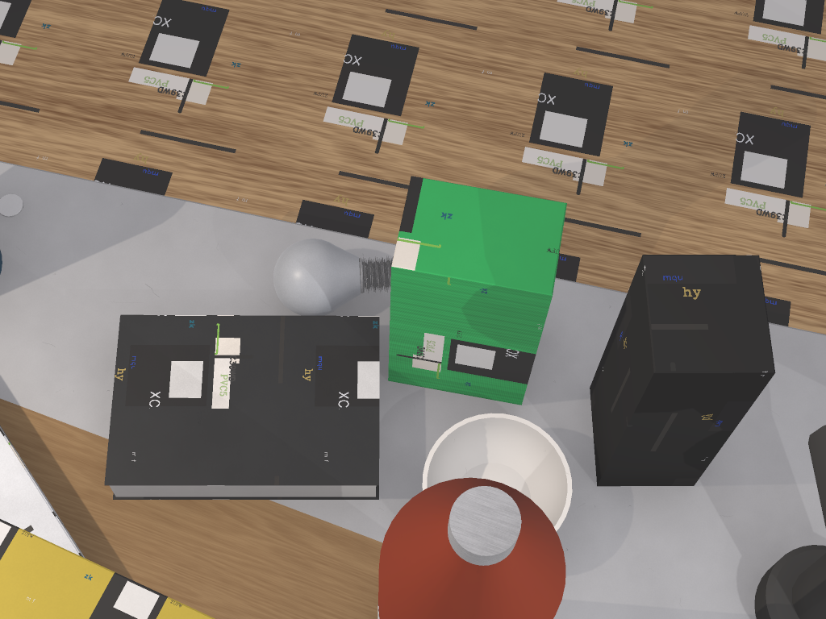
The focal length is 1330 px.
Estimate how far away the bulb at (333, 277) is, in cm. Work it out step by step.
Actual size ≈ 4.5 cm
Edges: (333, 244), (333, 311)
Apparent size = 311 - 244 = 67 px
Depth = focal length * actual size / apparent size = 1330 * 4.5 / 67 = 89.3 cm
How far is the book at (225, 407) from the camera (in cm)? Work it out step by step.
Actual size ≈ 17.4 cm
Edges: (111, 407), (378, 407)
Apparent size = 378 - 111 = 267 px
Depth = focal length * actual size / apparent size = 1330 * 17.4 / 267 = 86.7 cm
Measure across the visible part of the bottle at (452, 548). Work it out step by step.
Actual size ≈ 8.4 cm
Edges: (381, 548), (562, 548)
Apparent size = 562 - 381 = 181 px
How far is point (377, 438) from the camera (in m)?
0.863
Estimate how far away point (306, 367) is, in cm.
88.3
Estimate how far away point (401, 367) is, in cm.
88.7
